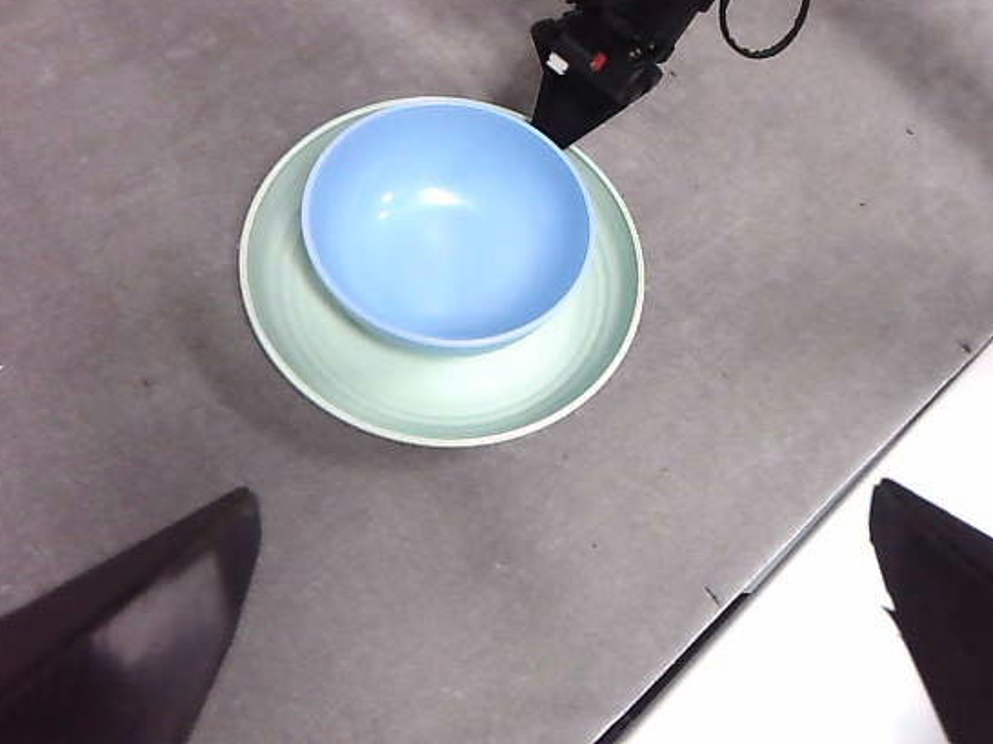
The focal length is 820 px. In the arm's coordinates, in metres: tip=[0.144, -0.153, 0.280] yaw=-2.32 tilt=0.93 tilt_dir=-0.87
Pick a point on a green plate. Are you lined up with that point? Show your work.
Green plate: pixel (415, 397)
Where the gripper would land if lowered vertically: (475, 718)
Gap right in the image ≈ -0.037 m
Gap up in the image ≈ 0.136 m
Image right, in the arm's axes = (cos(yaw), sin(yaw)) = (cos(-2.32), sin(-2.32)) = (-0.681, -0.732)
Image up, in the arm's axes = (-sin(yaw), cos(yaw)) = (0.732, -0.681)
Move = gap right × image right + gap up × image up = -0.037 × (-0.681, -0.732) + 0.136 × (0.732, -0.681) = (0.125, -0.066) m
Goal = tip + move = (0.144, -0.153) + (0.125, -0.066) = (0.269, -0.219) m
Length of the move = √(0.125² + (-0.066)²) = 0.141 m
Lined up (within 0.02 m)? 0.141 ≥ 0.02, so no
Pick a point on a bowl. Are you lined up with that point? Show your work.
Bowl: pixel (448, 224)
Where the gripper would land if lowered vertically: (475, 718)
Gap right in the image ≈ -0.028 m
Gap up in the image ≈ 0.237 m
Image right, in the arm's axes = (cos(yaw), sin(yaw)) = (cos(-2.32), sin(-2.32)) = (-0.681, -0.732)
Image up, in the arm's axes = (-sin(yaw), cos(yaw)) = (0.732, -0.681)
Move = gap right × image right + gap up × image up = -0.028 × (-0.681, -0.732) + 0.237 × (0.732, -0.681) = (0.193, -0.141) m
Goal = tip + move = (0.144, -0.153) + (0.193, -0.141) = (0.337, -0.294) m
Length of the move = √(0.193² + (-0.141)²) = 0.239 m
Lined up (within 0.02 m)? 0.239 ≥ 0.02, so no
